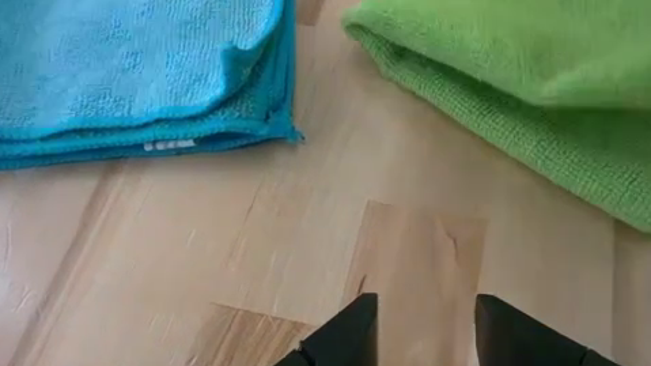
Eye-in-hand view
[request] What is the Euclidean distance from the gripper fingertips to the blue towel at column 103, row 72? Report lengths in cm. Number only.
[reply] 16.2
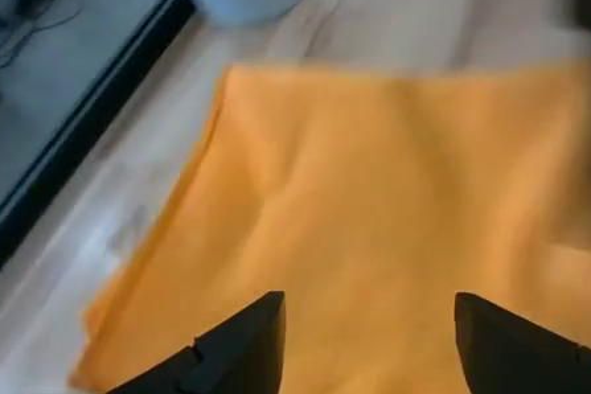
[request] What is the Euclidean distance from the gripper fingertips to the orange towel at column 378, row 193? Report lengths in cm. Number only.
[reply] 11.7
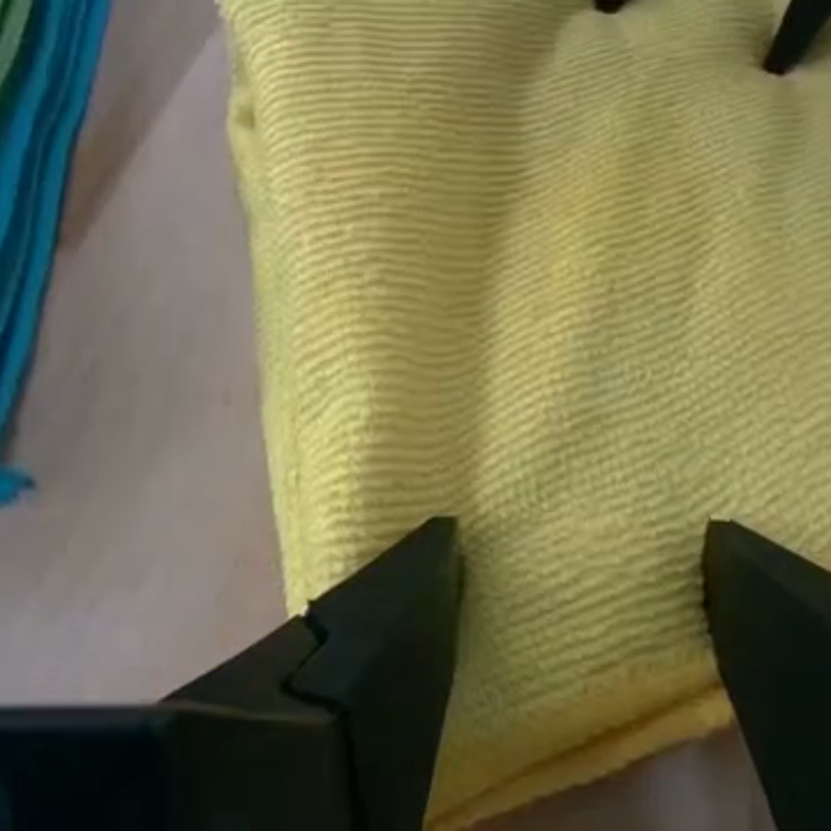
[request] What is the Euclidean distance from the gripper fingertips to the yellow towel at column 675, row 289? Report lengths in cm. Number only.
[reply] 4.9
